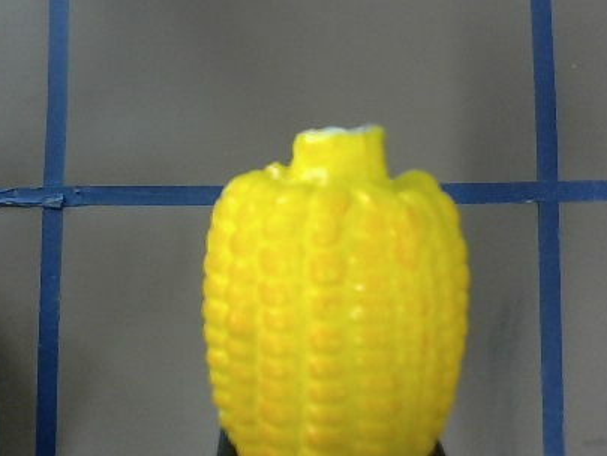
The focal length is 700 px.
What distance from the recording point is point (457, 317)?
13.5cm

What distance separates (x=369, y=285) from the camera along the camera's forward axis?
0.125 metres

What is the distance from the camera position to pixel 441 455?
0.139 metres

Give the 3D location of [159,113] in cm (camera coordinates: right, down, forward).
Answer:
(-7.1, -5.7, 33.9)

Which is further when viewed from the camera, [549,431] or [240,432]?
[549,431]

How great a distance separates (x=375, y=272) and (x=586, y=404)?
0.251m

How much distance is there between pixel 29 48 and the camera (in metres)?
0.340

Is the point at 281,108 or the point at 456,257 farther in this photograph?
the point at 281,108

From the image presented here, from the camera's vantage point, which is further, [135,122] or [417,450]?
[135,122]

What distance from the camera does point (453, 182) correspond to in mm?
338

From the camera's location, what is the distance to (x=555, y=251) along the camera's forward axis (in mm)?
337

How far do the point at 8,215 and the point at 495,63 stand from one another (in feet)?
0.819

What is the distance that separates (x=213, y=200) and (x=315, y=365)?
219 millimetres

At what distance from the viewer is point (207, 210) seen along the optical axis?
1.108 ft

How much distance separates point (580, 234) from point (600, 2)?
11.3 centimetres

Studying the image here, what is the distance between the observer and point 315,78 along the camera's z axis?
1.114 feet

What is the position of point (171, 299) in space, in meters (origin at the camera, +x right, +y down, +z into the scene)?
(-0.064, 0.034, 0.336)

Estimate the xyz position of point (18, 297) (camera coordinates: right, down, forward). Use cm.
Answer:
(-13.9, 3.4, 33.6)

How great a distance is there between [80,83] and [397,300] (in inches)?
10.34

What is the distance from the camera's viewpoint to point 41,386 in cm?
33.4

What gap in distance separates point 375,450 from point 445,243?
0.132 ft
